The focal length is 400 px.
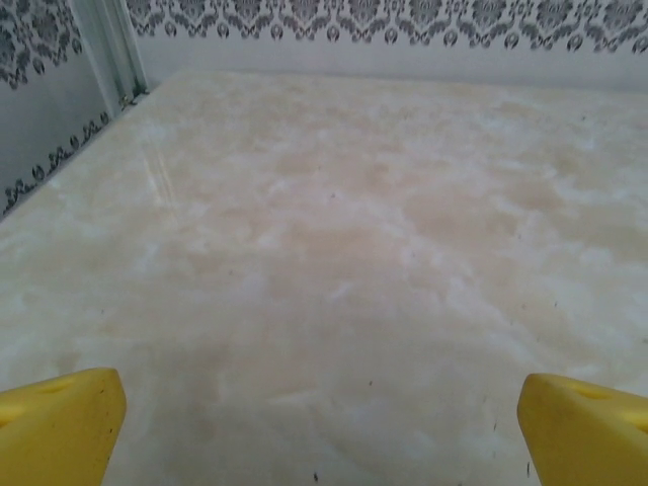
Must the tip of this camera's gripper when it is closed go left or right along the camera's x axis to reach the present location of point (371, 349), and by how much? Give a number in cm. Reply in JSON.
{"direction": "right", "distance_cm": 2.4}

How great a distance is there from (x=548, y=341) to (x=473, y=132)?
0.694 feet

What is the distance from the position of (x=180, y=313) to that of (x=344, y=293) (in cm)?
8.5

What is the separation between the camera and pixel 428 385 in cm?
17.3

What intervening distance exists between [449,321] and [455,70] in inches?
12.81

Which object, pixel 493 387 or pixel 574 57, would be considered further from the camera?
pixel 574 57

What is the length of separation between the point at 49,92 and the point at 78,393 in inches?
15.92

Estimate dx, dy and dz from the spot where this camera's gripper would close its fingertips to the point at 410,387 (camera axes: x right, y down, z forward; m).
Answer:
(0.040, 0.027, 0.079)

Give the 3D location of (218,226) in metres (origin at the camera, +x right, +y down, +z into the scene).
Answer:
(-0.063, -0.013, 0.253)

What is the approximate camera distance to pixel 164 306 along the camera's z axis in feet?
0.677

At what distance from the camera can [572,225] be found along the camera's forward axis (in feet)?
0.821

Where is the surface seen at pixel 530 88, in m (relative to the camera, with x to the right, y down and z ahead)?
(0.220, -0.163, 0.408)

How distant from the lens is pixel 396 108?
37.5cm

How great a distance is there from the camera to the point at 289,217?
0.259 meters

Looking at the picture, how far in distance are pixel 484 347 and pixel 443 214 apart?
0.331 ft

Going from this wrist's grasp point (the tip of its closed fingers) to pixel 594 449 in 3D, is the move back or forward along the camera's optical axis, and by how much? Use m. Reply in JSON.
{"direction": "back", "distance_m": 0.024}

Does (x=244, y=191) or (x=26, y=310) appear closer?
(x=26, y=310)

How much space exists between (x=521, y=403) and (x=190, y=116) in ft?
1.170

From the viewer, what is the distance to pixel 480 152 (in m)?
0.317

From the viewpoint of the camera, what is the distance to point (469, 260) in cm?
22.8

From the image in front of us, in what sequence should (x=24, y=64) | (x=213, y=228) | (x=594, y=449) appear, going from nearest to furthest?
1. (x=594, y=449)
2. (x=213, y=228)
3. (x=24, y=64)

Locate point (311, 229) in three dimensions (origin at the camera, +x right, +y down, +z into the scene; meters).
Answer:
(-0.004, -0.011, 0.250)

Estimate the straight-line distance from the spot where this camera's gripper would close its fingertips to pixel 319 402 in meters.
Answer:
0.081

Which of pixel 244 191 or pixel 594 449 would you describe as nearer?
pixel 594 449

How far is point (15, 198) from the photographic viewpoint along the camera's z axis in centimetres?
35.1

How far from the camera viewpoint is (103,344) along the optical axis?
0.621 ft

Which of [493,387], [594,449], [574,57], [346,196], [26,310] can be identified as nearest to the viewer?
[594,449]
